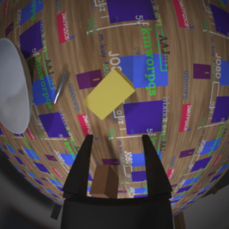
**Question:** What's farther from the viewpoint: the block near [109, 93] or the box near [104, 183]?
**Answer:** The box

**Question:** the depth at the bowl near [9, 85]? Round it. Spell it out.
**Answer:** Fifteen centimetres

**Question:** If you measured from the camera, how much farther would the spot at [142, 169] be than the plug near [61, 84]? Round it. Spell it out.
**Answer:** Eight centimetres

**Question:** How far does the spot at [64, 39] lie from the point of view of this shot? Round it. Spell it out.
**Answer:** Twelve centimetres

